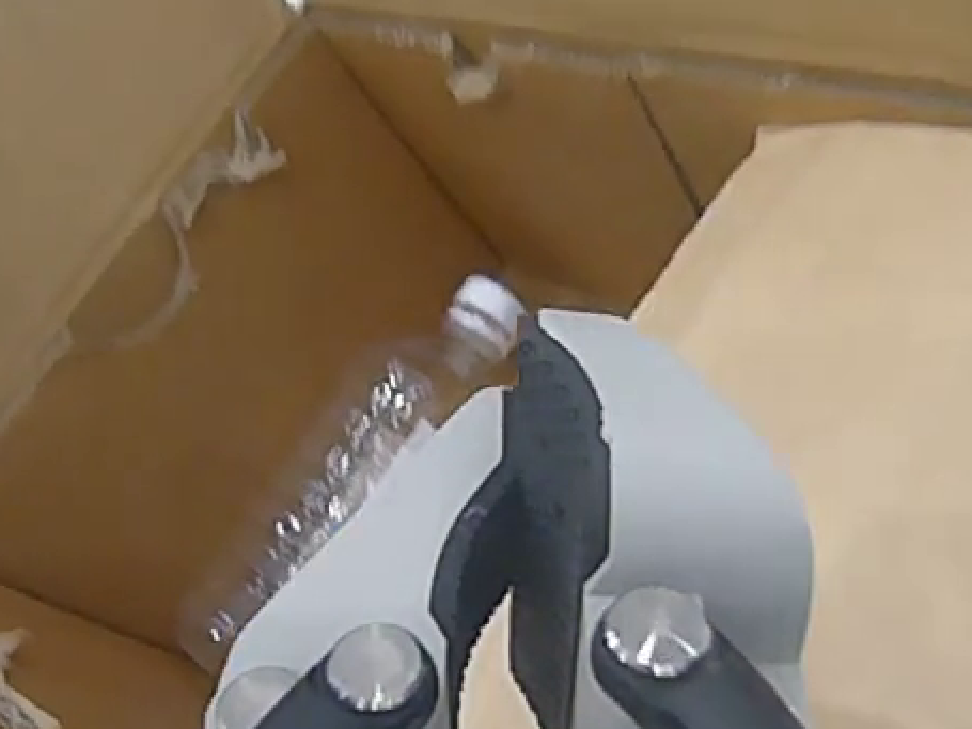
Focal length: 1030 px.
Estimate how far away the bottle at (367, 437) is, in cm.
40.1
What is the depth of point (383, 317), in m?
0.422
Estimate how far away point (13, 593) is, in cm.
34.9
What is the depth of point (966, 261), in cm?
18.6
